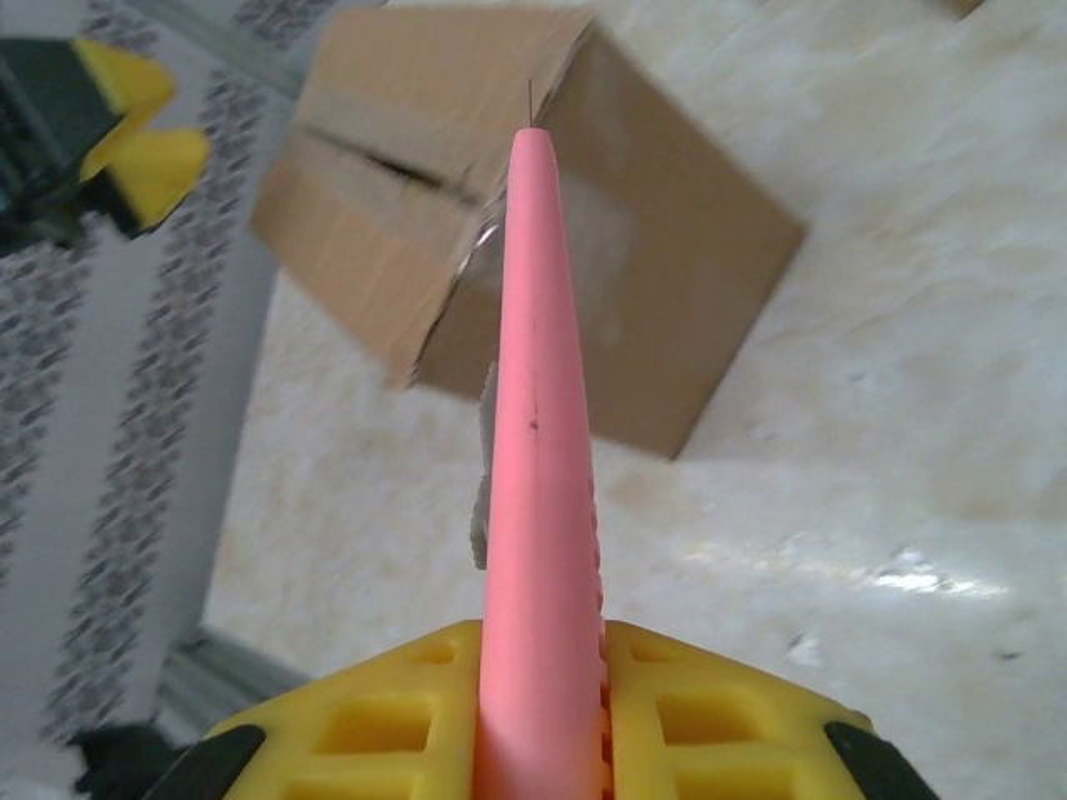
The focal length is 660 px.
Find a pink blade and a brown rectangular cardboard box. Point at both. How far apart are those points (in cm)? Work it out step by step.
Pink blade: at (542, 665), depth ≈ 6.9 cm
Brown rectangular cardboard box: at (379, 209), depth ≈ 26.9 cm
Difference in the image plane ≈ 12.6 cm
Depth difference = 26.9 - 6.9 = 20.0 cm
Total distance = √(difference in the image plane² + depth difference²) = √(12.6² + 20.0²) = 23.6 cm
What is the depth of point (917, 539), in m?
0.252
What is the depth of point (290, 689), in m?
0.549
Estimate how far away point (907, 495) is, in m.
0.258
